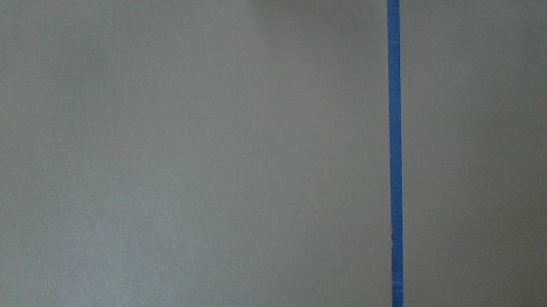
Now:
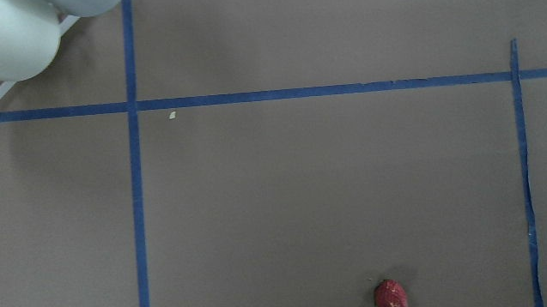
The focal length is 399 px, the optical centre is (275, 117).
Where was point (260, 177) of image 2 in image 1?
[546, 21]
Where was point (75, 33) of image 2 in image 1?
out of view
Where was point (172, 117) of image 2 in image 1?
out of view
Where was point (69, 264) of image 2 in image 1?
[310, 113]
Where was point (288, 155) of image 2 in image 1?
out of view
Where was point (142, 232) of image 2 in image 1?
[396, 81]
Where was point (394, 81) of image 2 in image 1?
out of view
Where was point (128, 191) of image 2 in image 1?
[382, 30]
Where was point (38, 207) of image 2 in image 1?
[276, 44]
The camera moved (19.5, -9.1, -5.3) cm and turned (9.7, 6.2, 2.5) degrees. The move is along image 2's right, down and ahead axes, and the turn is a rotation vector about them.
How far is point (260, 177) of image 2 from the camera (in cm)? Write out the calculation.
Same point in image 1: (546, 21)
Lens distortion: small
Corrected for the turn = (546, 21) rotated by (-9.7, -6.2, -2.5) degrees = (478, 84)
Shift in x = 478 - 260 = 218 px
Pixels from centre = 478 - 275 = 203 px
Depth = (focal length * move right - pixels from centre * move ahead) / shift = (399 * 19.5 - 203 * (-5.3)) / 218 = (7780.5 - (-1075.9)) / 218 = 8856.4 / 218 = 40.6 cm
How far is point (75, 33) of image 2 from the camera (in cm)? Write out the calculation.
Same point in image 1: out of view, so can't triangulate
Depth by eye ≈ 39.8 cm
